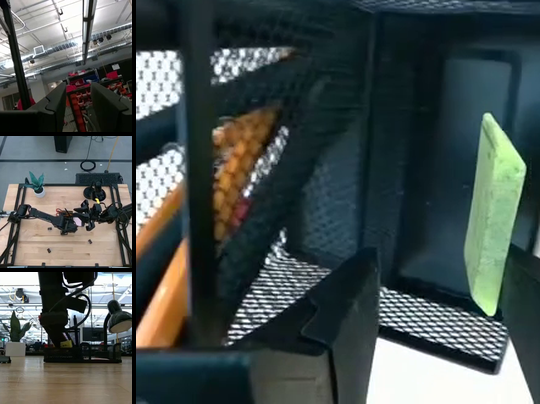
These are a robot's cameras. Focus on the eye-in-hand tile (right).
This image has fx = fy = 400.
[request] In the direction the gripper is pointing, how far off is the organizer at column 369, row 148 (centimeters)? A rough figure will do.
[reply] 6 centimeters
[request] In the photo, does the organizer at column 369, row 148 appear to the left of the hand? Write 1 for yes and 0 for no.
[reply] 1
